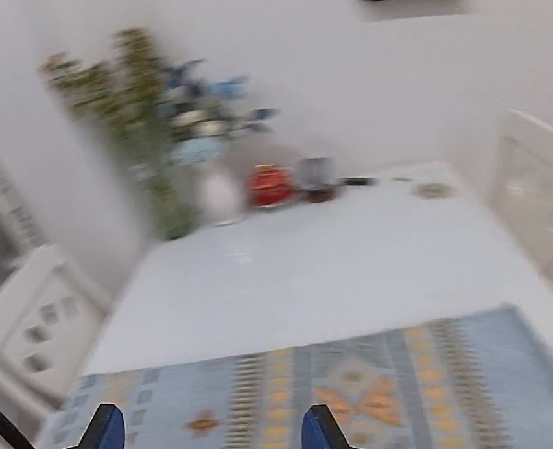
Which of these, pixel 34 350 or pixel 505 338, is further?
pixel 34 350

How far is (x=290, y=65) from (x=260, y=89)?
0.290 feet

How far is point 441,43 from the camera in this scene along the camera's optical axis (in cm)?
80.7

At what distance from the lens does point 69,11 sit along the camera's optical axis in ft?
2.465

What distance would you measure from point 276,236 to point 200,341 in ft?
0.992

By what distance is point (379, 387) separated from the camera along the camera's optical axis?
406 mm

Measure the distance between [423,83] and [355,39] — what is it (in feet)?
0.599

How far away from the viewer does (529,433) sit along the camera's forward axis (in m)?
0.293

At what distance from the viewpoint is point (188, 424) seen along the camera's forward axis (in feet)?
1.374

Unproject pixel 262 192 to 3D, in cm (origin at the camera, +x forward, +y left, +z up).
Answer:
(89.1, 2.9, 7.2)

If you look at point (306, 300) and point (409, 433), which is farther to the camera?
point (306, 300)

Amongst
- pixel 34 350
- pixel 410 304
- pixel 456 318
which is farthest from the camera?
pixel 34 350

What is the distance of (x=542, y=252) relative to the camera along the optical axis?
60.1cm

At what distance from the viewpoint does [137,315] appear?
0.668 m

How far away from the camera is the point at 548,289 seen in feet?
1.533

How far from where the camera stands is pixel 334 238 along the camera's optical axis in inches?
28.87

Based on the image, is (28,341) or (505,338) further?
(28,341)

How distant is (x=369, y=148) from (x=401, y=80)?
0.607 feet

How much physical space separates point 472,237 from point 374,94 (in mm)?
407

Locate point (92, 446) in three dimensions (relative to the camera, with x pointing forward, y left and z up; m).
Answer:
(0.076, 0.043, -0.052)

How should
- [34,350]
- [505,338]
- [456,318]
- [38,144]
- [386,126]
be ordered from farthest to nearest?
[386,126] > [38,144] > [34,350] > [456,318] > [505,338]

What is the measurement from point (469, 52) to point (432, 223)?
46.2 cm

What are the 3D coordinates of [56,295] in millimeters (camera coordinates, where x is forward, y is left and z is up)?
(697, 434, -128)
